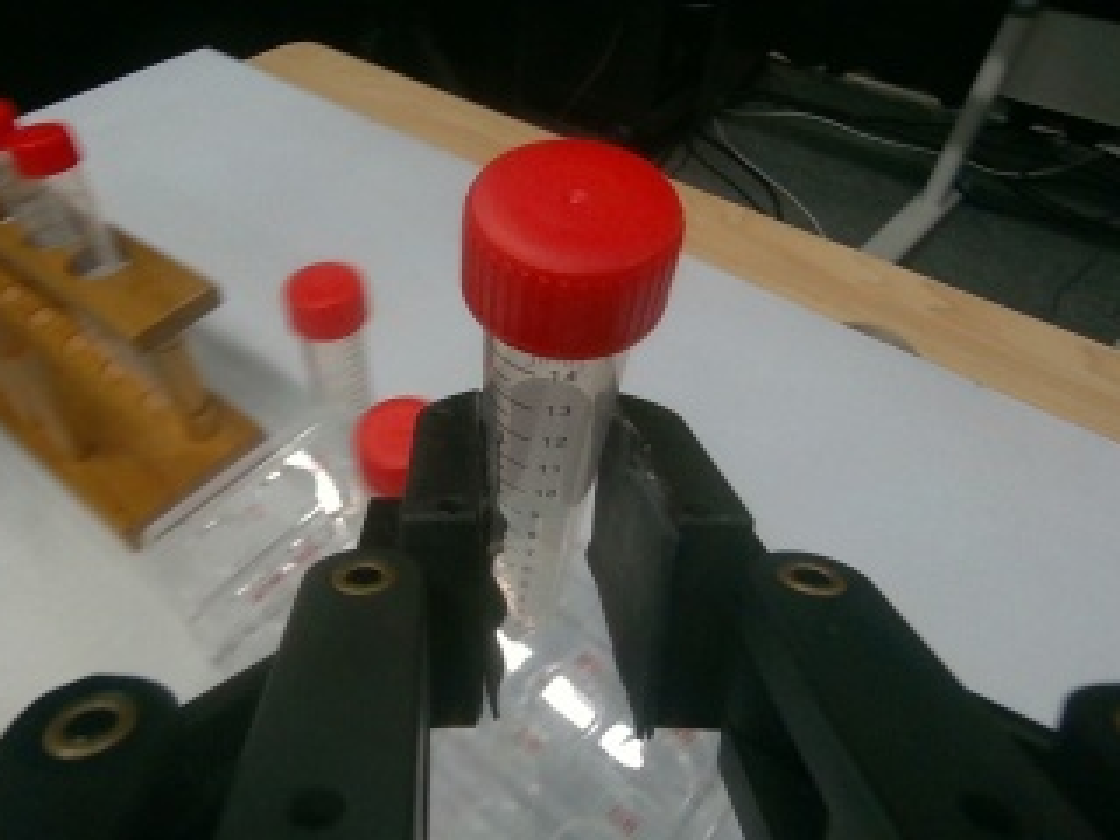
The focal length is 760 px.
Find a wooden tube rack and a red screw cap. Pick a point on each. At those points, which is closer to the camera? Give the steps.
Wooden tube rack: pixel (54, 341), depth ~ 34.8 cm
Red screw cap: pixel (390, 421), depth ~ 15.6 cm
Comparison: 15.6 < 34.8
Closer to the camera: red screw cap
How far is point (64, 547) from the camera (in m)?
0.29
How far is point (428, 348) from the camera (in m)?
0.36
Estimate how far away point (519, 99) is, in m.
1.52
